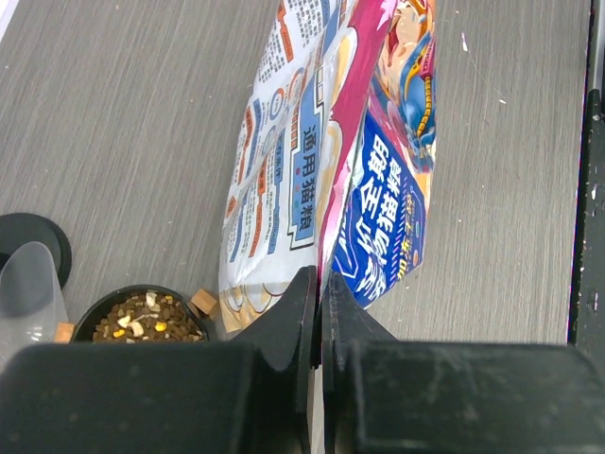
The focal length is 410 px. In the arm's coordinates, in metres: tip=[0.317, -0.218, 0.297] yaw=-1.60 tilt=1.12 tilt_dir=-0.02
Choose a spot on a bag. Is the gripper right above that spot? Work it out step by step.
Bag: at (328, 199)
Going straight down, the gripper lands at: (327, 313)
Offset right in the image ≈ 0.004 m
Offset up in the image ≈ 0.022 m
Image right, in the arm's axes = (cos(yaw), sin(yaw)) = (cos(-1.60), sin(-1.60)) = (-0.029, -1.000)
Image up, in the arm's axes = (-sin(yaw), cos(yaw)) = (1.000, -0.029)
Move = offset right × image right + offset up × image up = 0.004 × (-0.029, -1.000) + 0.022 × (1.000, -0.029) = (0.022, -0.005) m
Target = tip + move = (0.317, -0.218) + (0.022, -0.005) = (0.339, -0.223) m
Length of the move = √(0.022² + (-0.005)²) = 0.023 m
Lined up (within 0.02 m)? 0.023 ≥ 0.02, so no
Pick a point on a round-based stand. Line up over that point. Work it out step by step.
Round-based stand: at (16, 229)
Going straight down, the gripper lands at: (327, 313)
Offset right in the image ≈ -0.325 m
Offset up in the image ≈ 0.085 m
Image right, in the arm's axes = (cos(yaw), sin(yaw)) = (cos(-1.60), sin(-1.60)) = (-0.029, -1.000)
Image up, in the arm's axes = (-sin(yaw), cos(yaw)) = (1.000, -0.029)
Move = offset right × image right + offset up × image up = -0.325 × (-0.029, -1.000) + 0.085 × (1.000, -0.029) = (0.094, 0.323) m
Target = tip + move = (0.317, -0.218) + (0.094, 0.323) = (0.411, 0.105) m
Length of the move = √(0.094² + 0.323²) = 0.336 m
Lined up before moving (within 0.02 m)? 0.336 ≥ 0.02, so no
